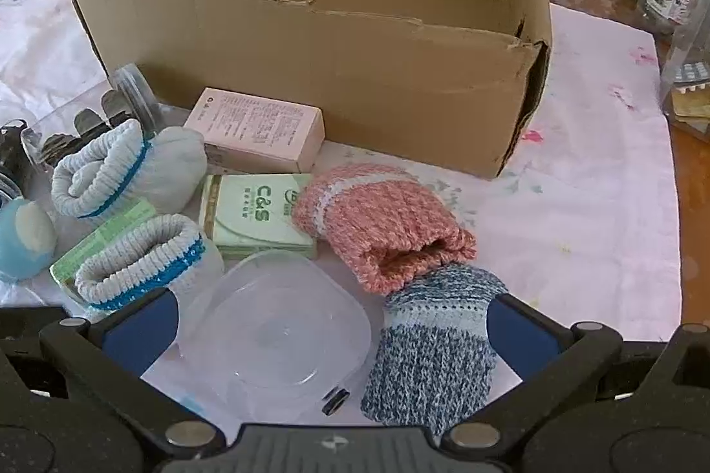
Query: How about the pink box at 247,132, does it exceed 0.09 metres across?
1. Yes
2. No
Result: 2.
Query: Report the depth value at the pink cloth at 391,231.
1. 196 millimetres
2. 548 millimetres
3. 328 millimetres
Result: 1.
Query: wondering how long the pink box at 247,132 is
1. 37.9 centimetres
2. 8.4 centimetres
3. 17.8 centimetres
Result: 2.
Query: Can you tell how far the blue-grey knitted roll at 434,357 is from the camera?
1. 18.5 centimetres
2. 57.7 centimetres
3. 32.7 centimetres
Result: 1.
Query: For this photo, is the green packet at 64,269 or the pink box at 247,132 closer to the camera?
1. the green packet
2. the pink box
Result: 1.
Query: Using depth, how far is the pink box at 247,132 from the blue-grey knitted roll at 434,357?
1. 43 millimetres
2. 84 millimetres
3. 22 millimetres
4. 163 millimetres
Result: 4.
